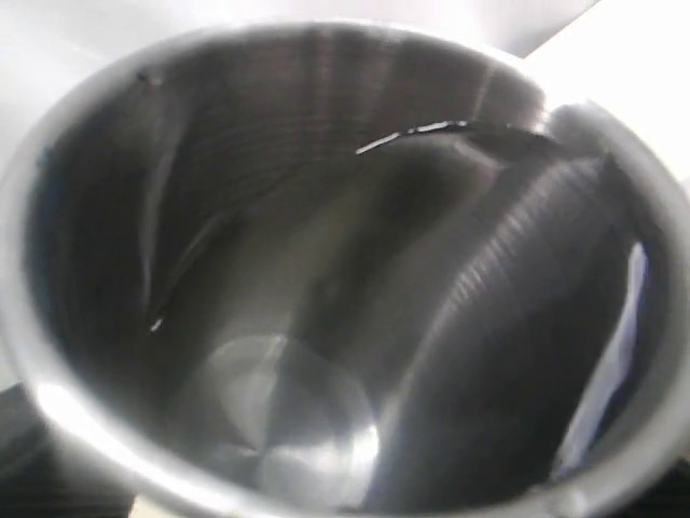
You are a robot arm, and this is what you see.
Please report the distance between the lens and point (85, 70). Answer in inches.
14.2 inches
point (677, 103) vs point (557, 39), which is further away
Point (557, 39)
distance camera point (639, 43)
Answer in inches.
17.5 inches
